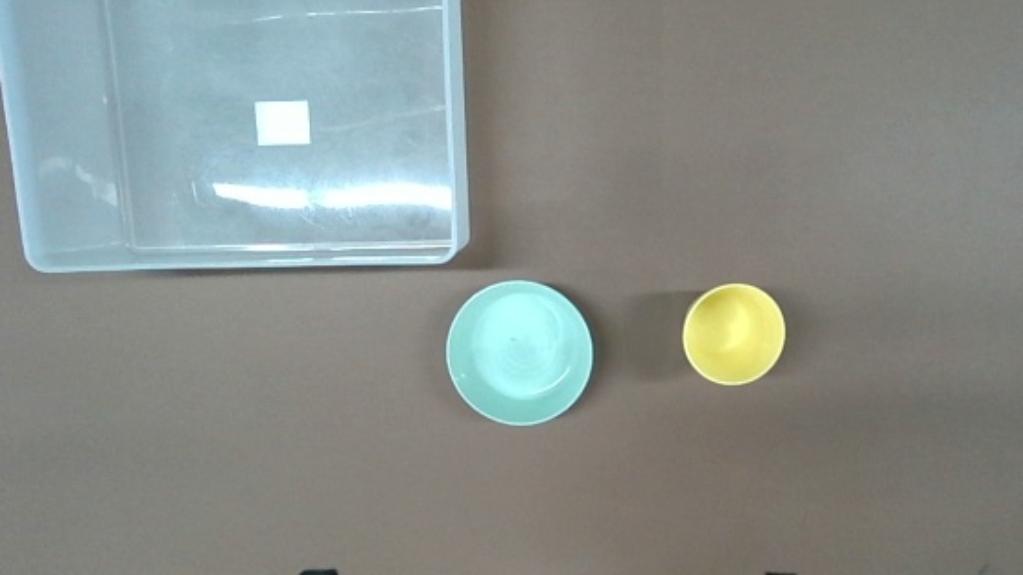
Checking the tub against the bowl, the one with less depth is the tub.
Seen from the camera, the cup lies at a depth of 60.0 centimeters.
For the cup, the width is 8.3 centimeters.
